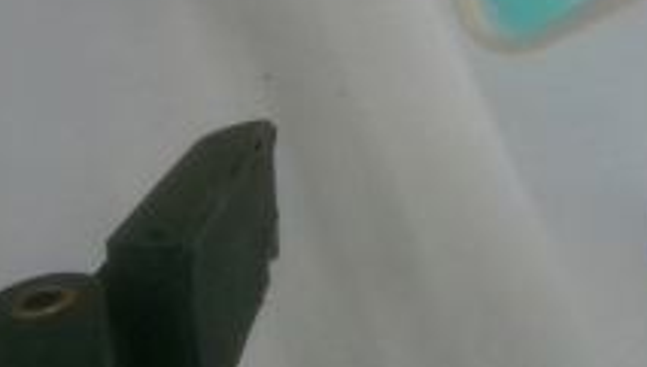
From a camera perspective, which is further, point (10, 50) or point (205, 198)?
point (10, 50)

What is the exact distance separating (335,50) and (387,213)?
6.0 cm

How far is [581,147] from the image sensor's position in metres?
0.212

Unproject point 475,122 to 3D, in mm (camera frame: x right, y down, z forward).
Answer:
(50, -20, 212)

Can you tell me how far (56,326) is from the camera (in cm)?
6.8

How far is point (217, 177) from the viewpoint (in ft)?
0.283

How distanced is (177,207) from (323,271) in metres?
0.109

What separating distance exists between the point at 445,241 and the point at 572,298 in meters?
0.041

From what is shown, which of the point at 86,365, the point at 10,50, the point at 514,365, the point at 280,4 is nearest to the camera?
the point at 86,365

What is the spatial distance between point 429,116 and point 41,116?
11.4 cm

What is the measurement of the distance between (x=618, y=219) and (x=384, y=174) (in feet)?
0.251

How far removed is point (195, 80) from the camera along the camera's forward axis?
20.7 centimetres

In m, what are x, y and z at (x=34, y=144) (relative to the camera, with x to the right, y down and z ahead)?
(-0.078, -0.011, 0.192)

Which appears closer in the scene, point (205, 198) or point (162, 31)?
point (205, 198)

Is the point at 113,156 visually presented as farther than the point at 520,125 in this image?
No

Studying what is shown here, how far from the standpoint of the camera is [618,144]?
215mm

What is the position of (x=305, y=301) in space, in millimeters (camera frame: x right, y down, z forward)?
(-4, 31, 180)

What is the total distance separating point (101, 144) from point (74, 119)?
0.037ft

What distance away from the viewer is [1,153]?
0.623ft

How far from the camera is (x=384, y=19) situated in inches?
8.93

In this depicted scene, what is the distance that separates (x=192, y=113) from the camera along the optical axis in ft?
0.662

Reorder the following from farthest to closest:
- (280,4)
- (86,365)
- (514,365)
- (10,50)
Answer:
(280,4) > (10,50) > (514,365) > (86,365)

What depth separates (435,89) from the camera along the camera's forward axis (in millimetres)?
216
